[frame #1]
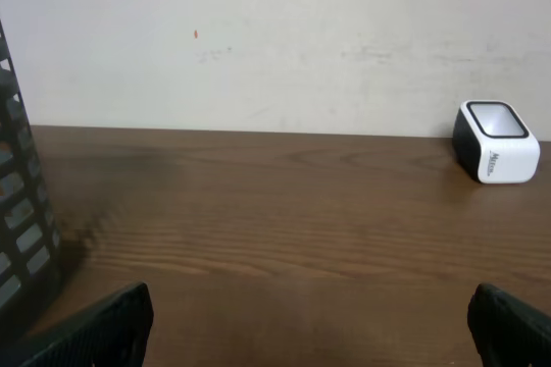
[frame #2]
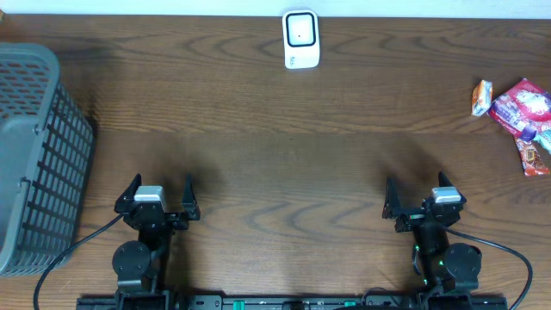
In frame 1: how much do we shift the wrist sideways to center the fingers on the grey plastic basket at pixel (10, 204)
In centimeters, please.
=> About 22.5 cm left, I think.
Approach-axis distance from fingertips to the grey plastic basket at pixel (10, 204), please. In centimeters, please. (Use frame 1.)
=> Close to 14.4 cm.
